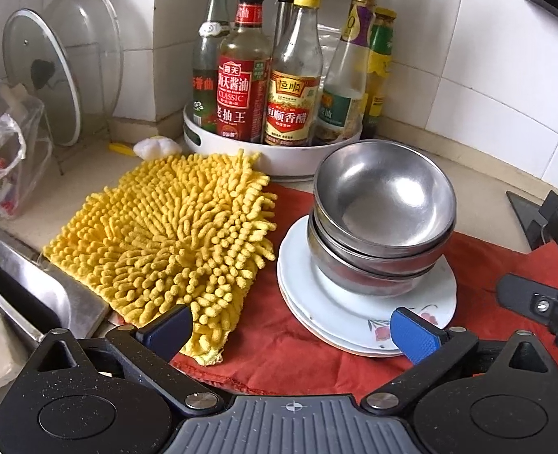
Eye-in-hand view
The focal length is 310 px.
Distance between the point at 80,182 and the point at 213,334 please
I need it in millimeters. 343 mm
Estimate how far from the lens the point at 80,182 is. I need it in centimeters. 40.5 cm
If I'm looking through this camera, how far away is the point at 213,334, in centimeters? 23.6 cm
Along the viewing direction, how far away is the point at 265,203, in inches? 14.2 in
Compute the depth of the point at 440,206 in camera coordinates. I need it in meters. 0.226 m
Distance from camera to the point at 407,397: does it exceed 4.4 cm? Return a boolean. true
